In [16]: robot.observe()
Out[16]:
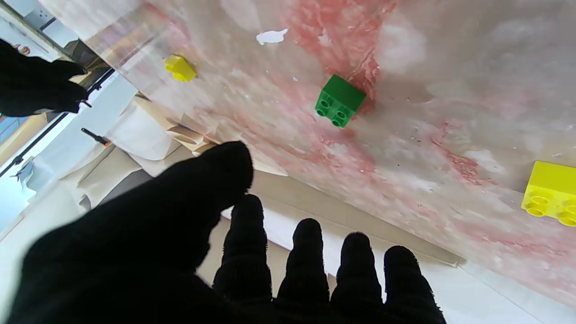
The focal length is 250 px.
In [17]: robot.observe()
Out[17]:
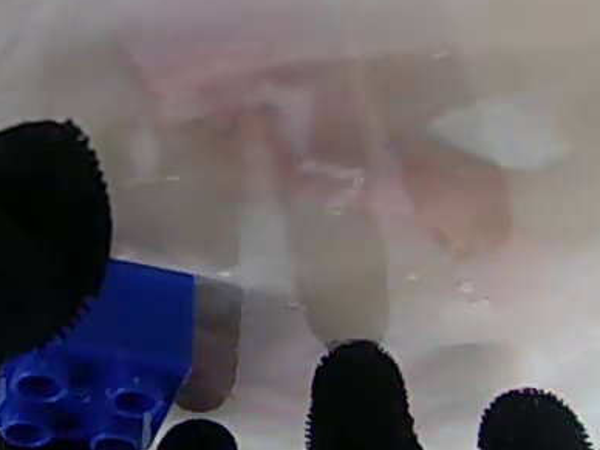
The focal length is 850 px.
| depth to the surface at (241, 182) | 0.141 m. |
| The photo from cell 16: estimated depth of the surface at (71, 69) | 0.257 m. |
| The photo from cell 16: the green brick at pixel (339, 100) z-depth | 0.190 m. |
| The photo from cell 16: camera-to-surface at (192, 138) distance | 0.729 m. |
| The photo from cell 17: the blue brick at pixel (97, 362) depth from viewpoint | 0.143 m. |
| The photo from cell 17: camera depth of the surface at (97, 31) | 0.116 m. |
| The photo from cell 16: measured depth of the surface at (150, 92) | 0.624 m. |
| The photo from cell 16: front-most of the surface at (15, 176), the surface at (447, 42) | The surface at (447, 42). |
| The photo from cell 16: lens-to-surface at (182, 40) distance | 0.290 m. |
